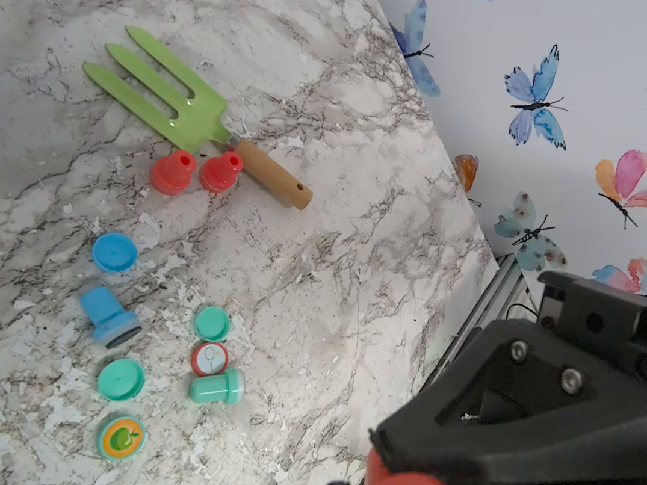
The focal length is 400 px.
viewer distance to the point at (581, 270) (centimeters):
65.4
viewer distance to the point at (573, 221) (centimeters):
63.0
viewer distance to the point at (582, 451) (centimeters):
8.7
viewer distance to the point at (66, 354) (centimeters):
30.2
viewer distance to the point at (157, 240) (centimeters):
35.4
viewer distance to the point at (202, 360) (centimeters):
34.1
